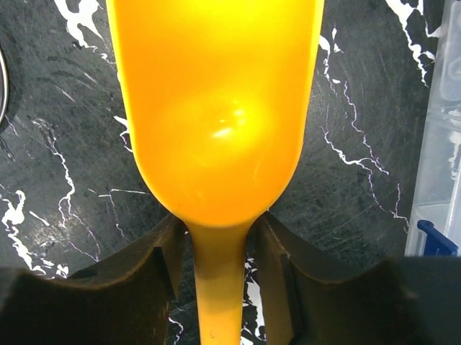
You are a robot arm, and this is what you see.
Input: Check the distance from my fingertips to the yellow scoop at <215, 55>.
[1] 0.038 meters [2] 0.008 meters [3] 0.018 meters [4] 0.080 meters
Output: [4]
